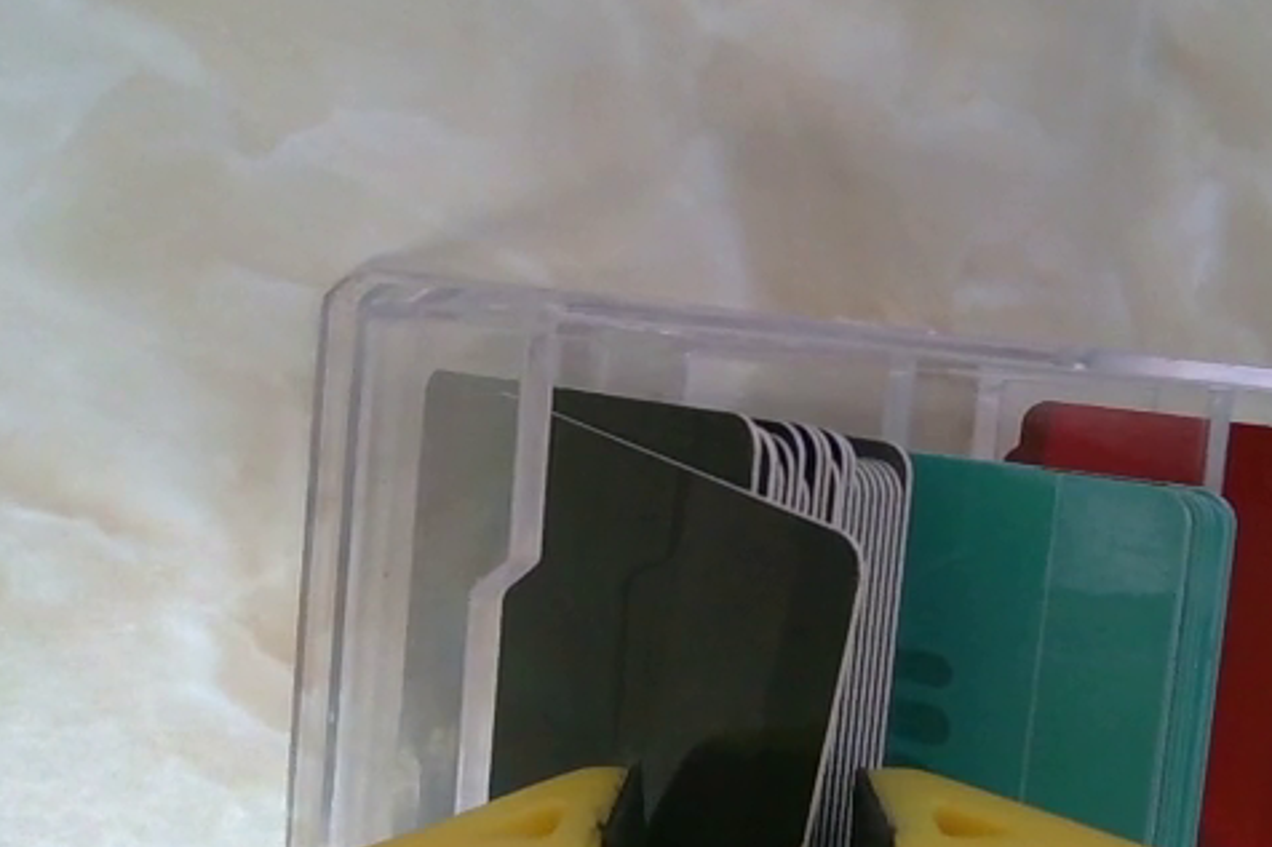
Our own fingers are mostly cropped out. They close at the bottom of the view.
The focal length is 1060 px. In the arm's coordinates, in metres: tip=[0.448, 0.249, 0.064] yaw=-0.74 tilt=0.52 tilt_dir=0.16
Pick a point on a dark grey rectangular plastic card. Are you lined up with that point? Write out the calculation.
Dark grey rectangular plastic card: at (666, 629)
Spot straight below the gripper: (753, 820)
Offset right in the image ~ -0.007 m
Offset up in the image ~ 0.018 m
Image right, in the arm's axes = (cos(yaw), sin(yaw)) = (cos(-0.74), sin(-0.74)) = (0.738, -0.674)
Image up, in the arm's axes = (-sin(yaw), cos(yaw)) = (0.674, 0.738)
Move = offset right * image right + offset up * image up = -0.007 * (0.738, -0.674) + 0.018 * (0.674, 0.738) = (0.007, 0.018) m
Goal = tip + move = (0.448, 0.249) + (0.007, 0.018) = (0.455, 0.267) m
Distance to move = sqrt(0.007**2 + 0.018**2) = 0.019 m
Lined up (within 0.02 m)? 0.019 < 0.02, so yes
